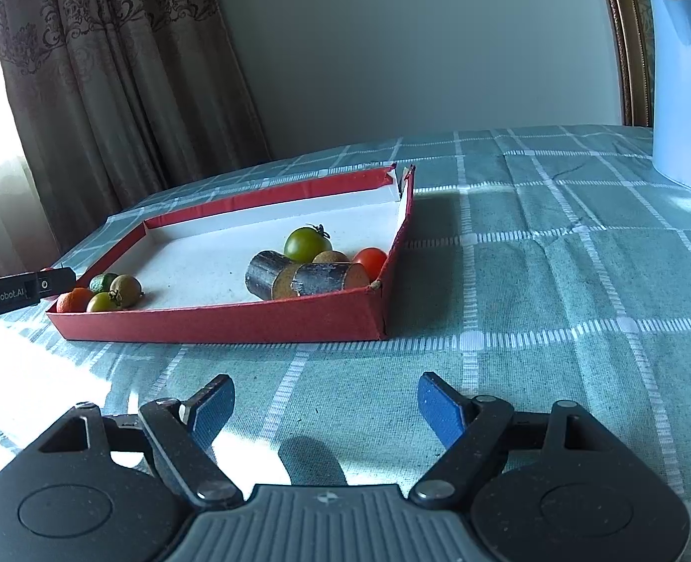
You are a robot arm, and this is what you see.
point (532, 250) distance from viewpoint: 0.237 metres
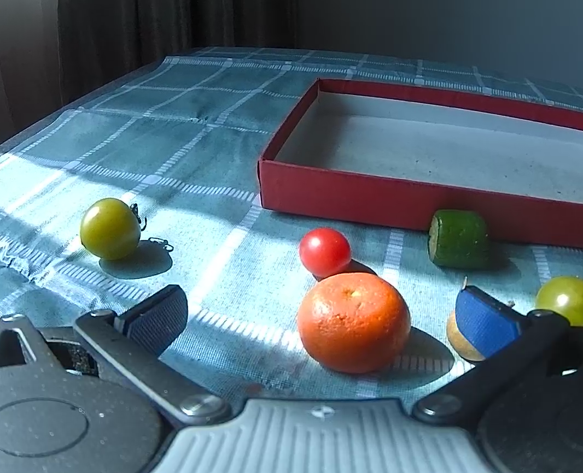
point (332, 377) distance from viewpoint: 0.160 metres
